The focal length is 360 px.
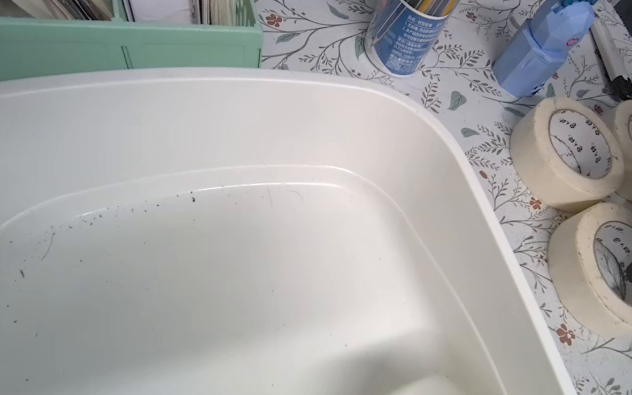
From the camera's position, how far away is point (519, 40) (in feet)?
1.311

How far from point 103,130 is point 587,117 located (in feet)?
1.480

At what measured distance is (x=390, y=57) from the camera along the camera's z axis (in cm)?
37.4

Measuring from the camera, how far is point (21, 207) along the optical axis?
0.769 ft

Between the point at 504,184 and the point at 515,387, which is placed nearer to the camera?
the point at 515,387

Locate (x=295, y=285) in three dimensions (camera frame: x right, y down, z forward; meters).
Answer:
(-0.014, 0.062, 0.266)

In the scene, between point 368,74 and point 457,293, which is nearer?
point 457,293

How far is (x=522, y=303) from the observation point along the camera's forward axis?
203 millimetres

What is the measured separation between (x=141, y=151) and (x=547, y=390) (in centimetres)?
28.4

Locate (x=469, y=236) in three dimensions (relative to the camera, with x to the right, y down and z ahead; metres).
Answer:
(0.105, 0.025, 0.236)

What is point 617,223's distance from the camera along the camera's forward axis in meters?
0.330

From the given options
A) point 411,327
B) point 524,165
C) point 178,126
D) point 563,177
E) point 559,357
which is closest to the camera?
point 559,357

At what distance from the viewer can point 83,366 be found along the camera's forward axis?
21.8cm

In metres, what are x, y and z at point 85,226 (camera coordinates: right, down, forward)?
(-0.153, 0.020, 0.255)

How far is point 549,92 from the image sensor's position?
44.6 centimetres

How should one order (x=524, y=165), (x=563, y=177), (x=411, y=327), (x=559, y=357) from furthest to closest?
1. (x=524, y=165)
2. (x=563, y=177)
3. (x=411, y=327)
4. (x=559, y=357)

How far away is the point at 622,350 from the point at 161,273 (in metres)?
0.407

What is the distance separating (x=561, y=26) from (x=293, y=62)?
0.270 meters

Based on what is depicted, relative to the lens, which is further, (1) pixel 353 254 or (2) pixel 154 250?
(1) pixel 353 254

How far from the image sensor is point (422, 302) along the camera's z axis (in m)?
0.278

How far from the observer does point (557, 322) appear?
0.304 meters

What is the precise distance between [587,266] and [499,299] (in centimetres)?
14.8

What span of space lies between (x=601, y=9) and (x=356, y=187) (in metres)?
0.570
